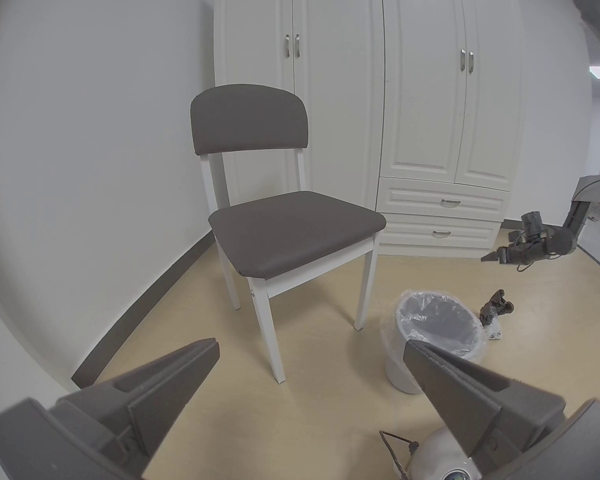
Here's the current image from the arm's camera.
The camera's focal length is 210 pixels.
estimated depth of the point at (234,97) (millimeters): 514
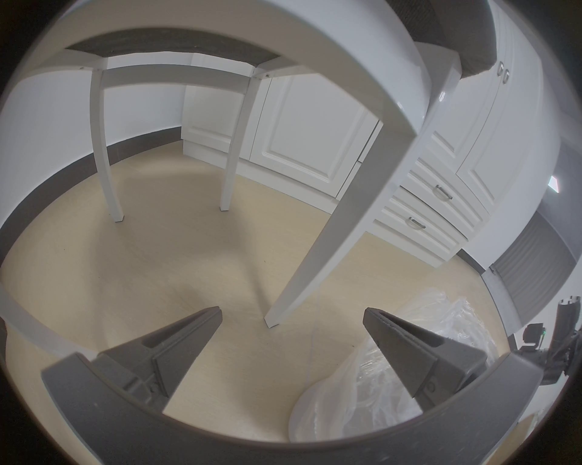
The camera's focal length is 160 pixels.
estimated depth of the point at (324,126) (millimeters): 486
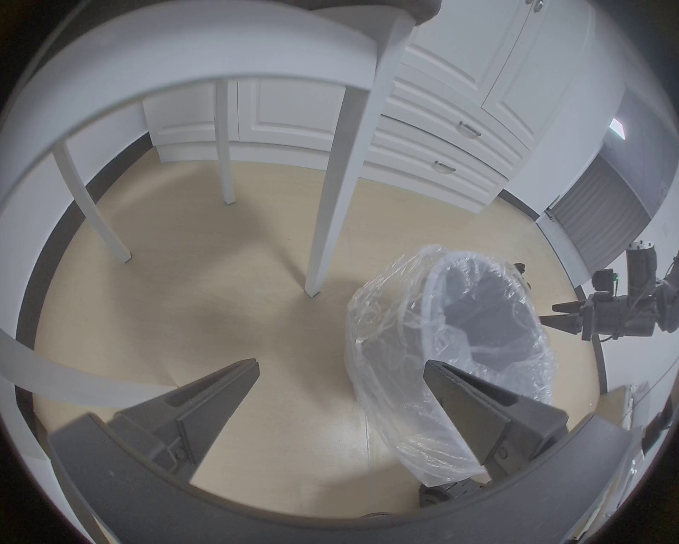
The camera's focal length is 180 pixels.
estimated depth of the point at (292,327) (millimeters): 335
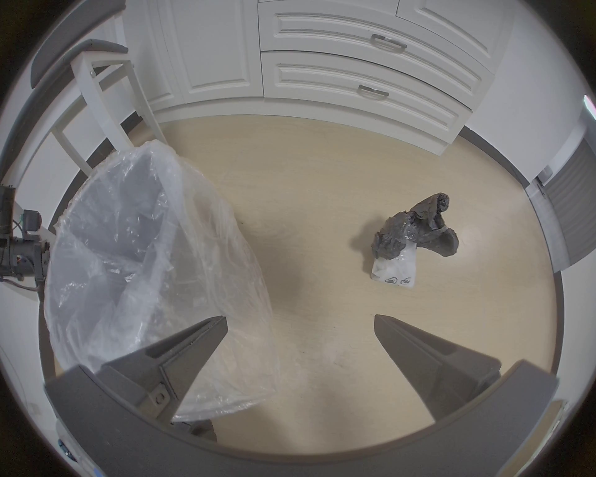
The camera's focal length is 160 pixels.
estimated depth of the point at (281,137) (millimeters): 502
